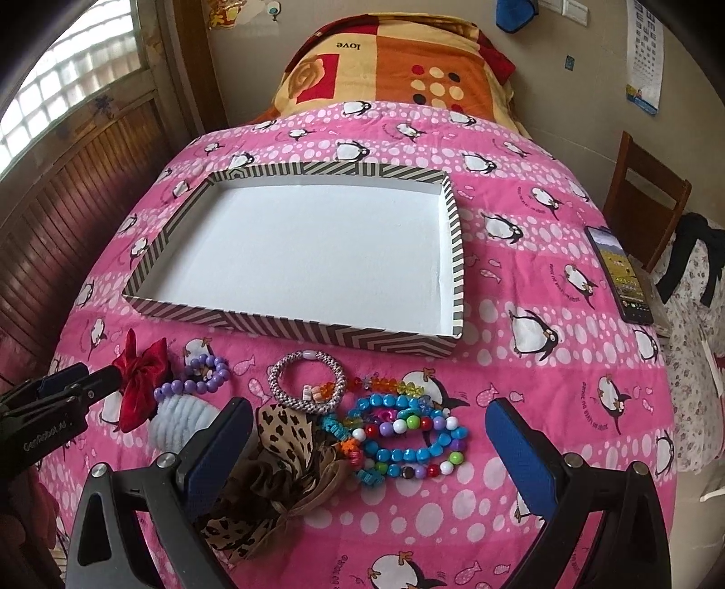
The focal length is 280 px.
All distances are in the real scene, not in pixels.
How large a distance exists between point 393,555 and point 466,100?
0.690 metres

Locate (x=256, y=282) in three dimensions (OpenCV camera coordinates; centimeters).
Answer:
(-10.5, -3.8, 25.5)

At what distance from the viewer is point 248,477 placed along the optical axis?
133 millimetres

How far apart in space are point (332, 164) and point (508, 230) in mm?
229

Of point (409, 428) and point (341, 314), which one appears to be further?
point (341, 314)

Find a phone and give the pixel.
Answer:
[619,277]

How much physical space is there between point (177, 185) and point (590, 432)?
0.649 m

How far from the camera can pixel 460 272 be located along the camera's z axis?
0.697ft

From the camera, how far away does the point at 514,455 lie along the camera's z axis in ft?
0.262

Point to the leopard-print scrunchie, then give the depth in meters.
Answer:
(281,435), 0.173 meters

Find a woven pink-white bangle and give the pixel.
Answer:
[308,381]

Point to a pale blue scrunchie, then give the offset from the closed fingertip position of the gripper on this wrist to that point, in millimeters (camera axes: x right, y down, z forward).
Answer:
[181,417], offset (-122, 27, 19)

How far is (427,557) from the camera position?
0.443ft

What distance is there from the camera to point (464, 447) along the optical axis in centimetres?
17.5

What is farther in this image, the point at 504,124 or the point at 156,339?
the point at 504,124

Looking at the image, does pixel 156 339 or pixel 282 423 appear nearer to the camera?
pixel 282 423

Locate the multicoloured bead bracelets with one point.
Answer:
[403, 440]

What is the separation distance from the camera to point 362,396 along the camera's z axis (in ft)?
0.653

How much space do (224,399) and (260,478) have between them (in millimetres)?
86

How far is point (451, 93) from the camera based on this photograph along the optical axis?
15.99 inches

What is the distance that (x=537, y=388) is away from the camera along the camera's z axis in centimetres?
19.5

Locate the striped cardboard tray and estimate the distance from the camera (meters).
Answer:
(290, 326), 0.199 meters

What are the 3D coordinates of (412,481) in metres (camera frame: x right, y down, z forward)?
(0.032, 0.109, 0.167)
